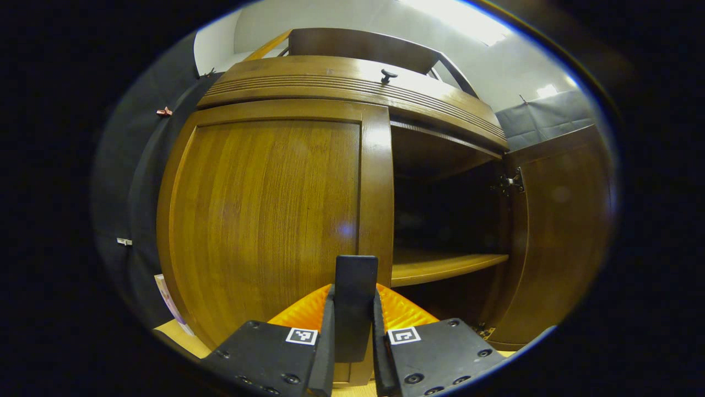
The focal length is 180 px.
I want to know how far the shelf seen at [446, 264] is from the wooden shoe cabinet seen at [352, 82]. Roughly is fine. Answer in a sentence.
A string stretched from the shelf seen at [446, 264] to the wooden shoe cabinet seen at [352, 82] would measure 0.35 m.

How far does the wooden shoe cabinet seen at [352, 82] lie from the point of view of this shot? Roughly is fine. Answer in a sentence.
The wooden shoe cabinet seen at [352, 82] lies at roughly 0.18 m from the camera.

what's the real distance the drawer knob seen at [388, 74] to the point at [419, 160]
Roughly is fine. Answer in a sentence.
The 3D distance between the drawer knob seen at [388, 74] and the point at [419, 160] comes to 0.19 m.

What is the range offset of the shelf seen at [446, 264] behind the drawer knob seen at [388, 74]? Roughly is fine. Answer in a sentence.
The shelf seen at [446, 264] is more remote from the camera than the drawer knob seen at [388, 74] by 0.07 m.

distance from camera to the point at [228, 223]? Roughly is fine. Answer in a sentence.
The point at [228, 223] lies at roughly 0.13 m from the camera.

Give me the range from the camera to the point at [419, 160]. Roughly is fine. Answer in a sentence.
From the viewpoint of this photo, the point at [419, 160] is 0.31 m away.

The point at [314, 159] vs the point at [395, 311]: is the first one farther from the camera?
Yes

